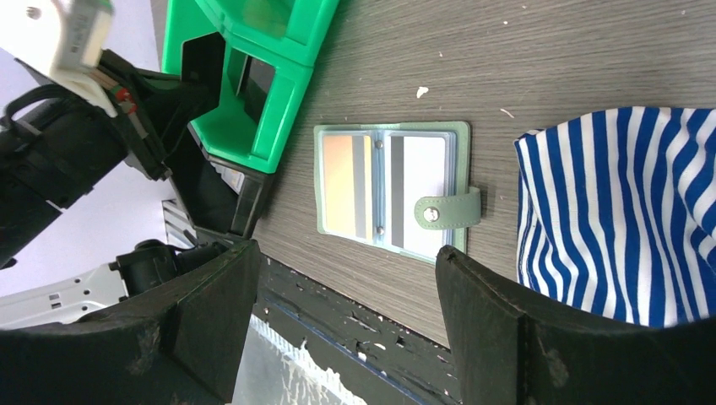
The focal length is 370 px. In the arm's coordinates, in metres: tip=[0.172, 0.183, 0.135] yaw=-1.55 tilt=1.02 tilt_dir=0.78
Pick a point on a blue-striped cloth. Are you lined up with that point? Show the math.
Blue-striped cloth: pixel (617, 215)
Going straight down, the gripper lands at: (494, 208)
Gap right in the picture ≈ 0.071 m
Gap up in the picture ≈ 0.013 m
Picture right, in the arm's axes = (cos(yaw), sin(yaw)) = (cos(-1.55), sin(-1.55)) = (0.021, -1.000)
Picture up, in the arm's axes = (-sin(yaw), cos(yaw)) = (1.000, 0.021)
Move = gap right × picture right + gap up × picture up = 0.071 × (0.021, -1.000) + 0.013 × (1.000, 0.021) = (0.014, -0.071) m
Target = tip + move = (0.172, 0.183) + (0.014, -0.071) = (0.186, 0.112) m
Distance to move = √(0.014² + (-0.071)²) = 0.072 m
Lined up (within 0.02 m)? 0.072 ≥ 0.02, so no
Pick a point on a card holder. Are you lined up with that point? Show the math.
Card holder: pixel (396, 202)
Going straight down, the gripper lands at: (494, 208)
Gap right in the picture ≈ -0.073 m
Gap up in the picture ≈ -0.004 m
Picture right, in the arm's axes = (cos(yaw), sin(yaw)) = (cos(-1.55), sin(-1.55)) = (0.021, -1.000)
Picture up, in the arm's axes = (-sin(yaw), cos(yaw)) = (1.000, 0.021)
Move = gap right × picture right + gap up × picture up = -0.073 × (0.021, -1.000) + (-0.004) × (1.000, 0.021) = (-0.006, 0.073) m
Target = tip + move = (0.172, 0.183) + (-0.006, 0.073) = (0.166, 0.256) m
Distance to move = √((-0.006)² + 0.073²) = 0.073 m
Lined up (within 0.02 m)? 0.073 ≥ 0.02, so no
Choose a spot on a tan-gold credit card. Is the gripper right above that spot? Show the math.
Tan-gold credit card: pixel (346, 166)
Going straight down, the gripper lands at: (494, 208)
Gap right in the picture ≈ -0.123 m
Gap up in the picture ≈ 0.020 m
Picture right, in the arm's axes = (cos(yaw), sin(yaw)) = (cos(-1.55), sin(-1.55)) = (0.021, -1.000)
Picture up, in the arm's axes = (-sin(yaw), cos(yaw)) = (1.000, 0.021)
Move = gap right × picture right + gap up × picture up = -0.123 × (0.021, -1.000) + 0.020 × (1.000, 0.021) = (0.017, 0.123) m
Target = tip + move = (0.172, 0.183) + (0.017, 0.123) = (0.189, 0.306) m
Distance to move = √(0.017² + 0.123²) = 0.124 m
Lined up (within 0.02 m)? 0.124 ≥ 0.02, so no
